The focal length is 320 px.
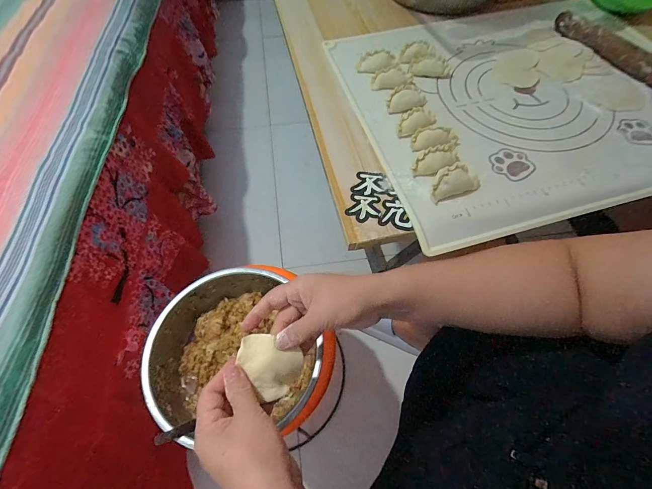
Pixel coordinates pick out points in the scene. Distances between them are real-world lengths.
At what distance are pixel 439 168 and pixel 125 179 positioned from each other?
1.734ft

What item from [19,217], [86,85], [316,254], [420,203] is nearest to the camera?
[420,203]

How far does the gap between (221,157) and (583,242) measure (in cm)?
104.1

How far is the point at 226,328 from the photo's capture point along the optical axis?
18.52 inches

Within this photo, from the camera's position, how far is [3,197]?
15.85 inches

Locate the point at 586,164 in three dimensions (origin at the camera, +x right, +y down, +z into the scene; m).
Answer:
(0.310, -0.095, 0.376)

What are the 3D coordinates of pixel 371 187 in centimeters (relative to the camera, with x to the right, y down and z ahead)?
(5.3, -6.6, 36.5)

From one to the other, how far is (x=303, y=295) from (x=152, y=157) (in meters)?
0.530

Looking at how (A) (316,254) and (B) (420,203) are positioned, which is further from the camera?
(A) (316,254)

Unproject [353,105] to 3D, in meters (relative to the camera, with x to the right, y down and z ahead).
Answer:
(0.038, -0.190, 0.432)

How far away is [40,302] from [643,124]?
0.775 metres

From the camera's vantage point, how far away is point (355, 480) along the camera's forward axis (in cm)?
66.9

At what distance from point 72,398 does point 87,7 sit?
2.419ft

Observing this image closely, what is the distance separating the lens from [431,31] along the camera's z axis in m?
0.534

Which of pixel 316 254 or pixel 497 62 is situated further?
pixel 316 254

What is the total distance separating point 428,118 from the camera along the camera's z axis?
406 millimetres

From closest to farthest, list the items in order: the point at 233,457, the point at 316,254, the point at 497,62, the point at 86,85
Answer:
the point at 233,457, the point at 497,62, the point at 86,85, the point at 316,254

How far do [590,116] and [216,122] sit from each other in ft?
3.650

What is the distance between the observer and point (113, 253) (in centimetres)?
50.3

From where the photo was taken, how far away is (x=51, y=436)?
0.360 m

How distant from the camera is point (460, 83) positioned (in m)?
0.455

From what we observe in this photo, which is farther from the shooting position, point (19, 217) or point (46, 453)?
point (19, 217)

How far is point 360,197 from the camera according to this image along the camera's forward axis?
1.161 feet
